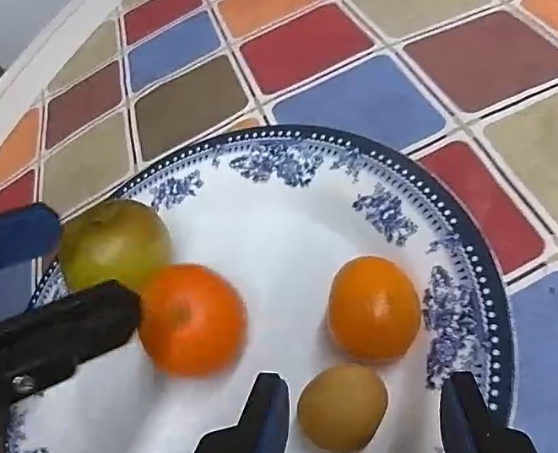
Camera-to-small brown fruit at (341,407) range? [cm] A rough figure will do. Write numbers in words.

fourteen centimetres

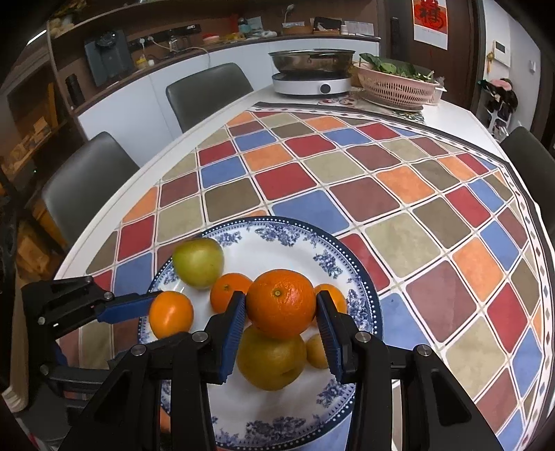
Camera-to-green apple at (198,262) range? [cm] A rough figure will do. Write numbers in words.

seventeen centimetres

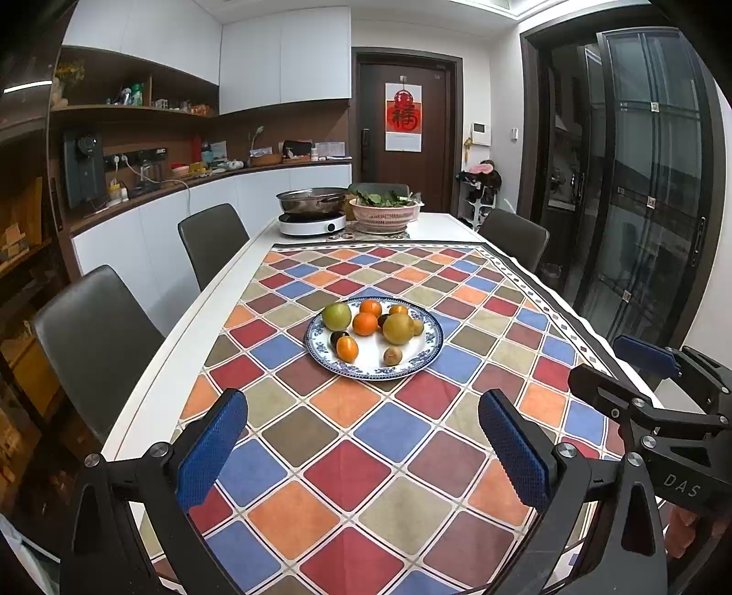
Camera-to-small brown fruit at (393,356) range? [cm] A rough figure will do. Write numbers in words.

thirty-nine centimetres

